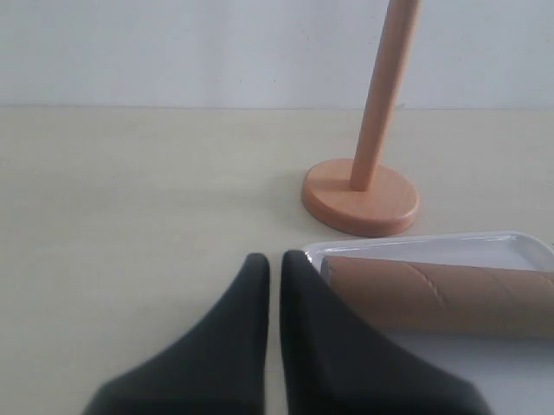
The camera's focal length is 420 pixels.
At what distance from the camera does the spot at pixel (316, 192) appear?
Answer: about 46 cm
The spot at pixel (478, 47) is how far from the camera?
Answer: about 68 cm
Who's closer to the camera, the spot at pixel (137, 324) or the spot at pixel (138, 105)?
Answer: the spot at pixel (137, 324)
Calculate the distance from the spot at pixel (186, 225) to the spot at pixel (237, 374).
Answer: about 38 cm
